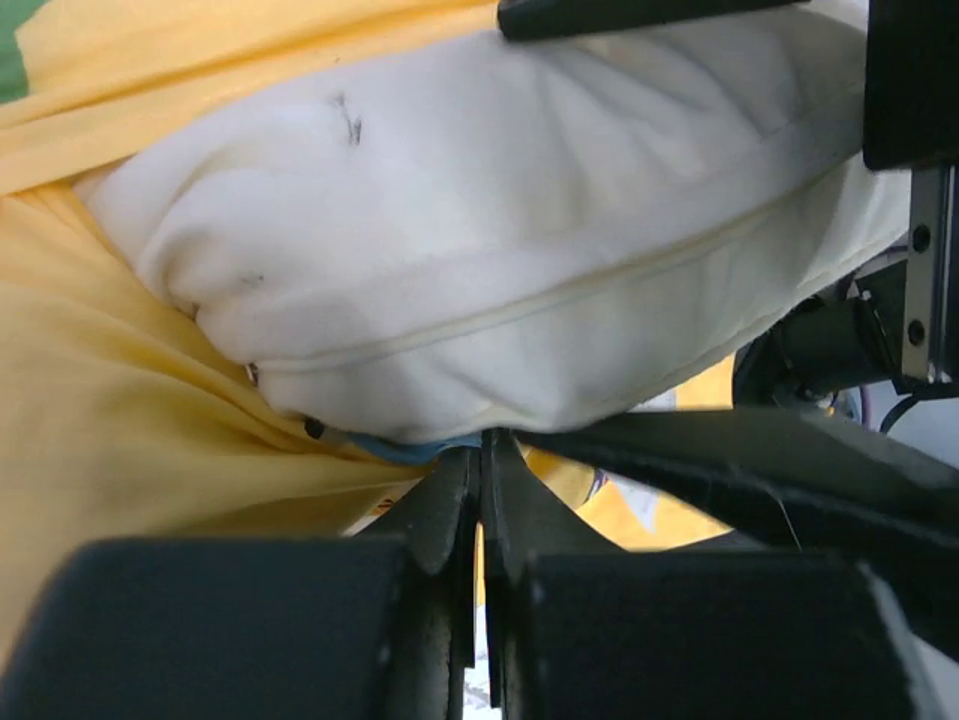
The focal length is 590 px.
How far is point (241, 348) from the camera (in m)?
0.104
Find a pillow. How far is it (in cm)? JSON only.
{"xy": [454, 239], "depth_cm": 10.0}
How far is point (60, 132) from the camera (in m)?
0.110
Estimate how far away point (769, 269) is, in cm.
13.0
